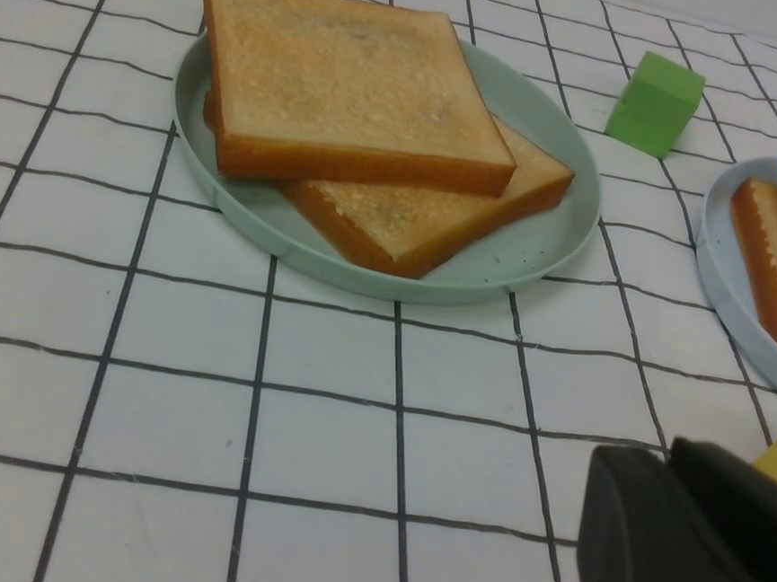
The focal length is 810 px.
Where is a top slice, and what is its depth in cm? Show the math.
Position in the image: (342, 77)
Opposite edges: (213, 73), (478, 92)
Size in pixels = sqrt((478 - 213)^2 + (92 - 73)^2) = 266 px
True size ≈ 11.4 cm
Distance from the camera = focal length * true size / size in pixels = 810 * 11.4 / 266 = 34.7 cm
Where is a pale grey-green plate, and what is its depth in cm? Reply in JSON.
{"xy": [509, 259], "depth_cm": 33.3}
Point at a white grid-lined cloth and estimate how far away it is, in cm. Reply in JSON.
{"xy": [102, 423], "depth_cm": 23.8}
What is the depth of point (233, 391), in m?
0.257
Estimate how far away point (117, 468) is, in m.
0.230
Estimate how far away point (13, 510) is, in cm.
21.4
